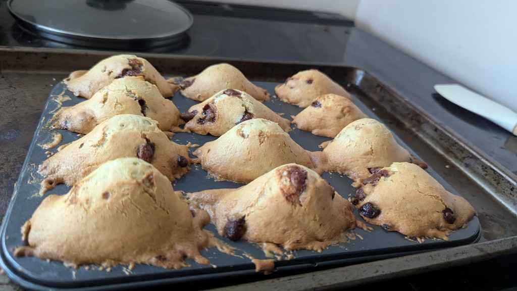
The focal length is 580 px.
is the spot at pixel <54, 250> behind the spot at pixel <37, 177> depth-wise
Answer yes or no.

no

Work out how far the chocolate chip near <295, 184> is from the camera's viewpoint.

255mm

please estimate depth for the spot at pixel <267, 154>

291mm

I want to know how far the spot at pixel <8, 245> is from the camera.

227mm

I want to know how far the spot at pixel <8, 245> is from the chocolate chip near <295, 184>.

119mm

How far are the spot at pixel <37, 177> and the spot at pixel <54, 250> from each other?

51mm

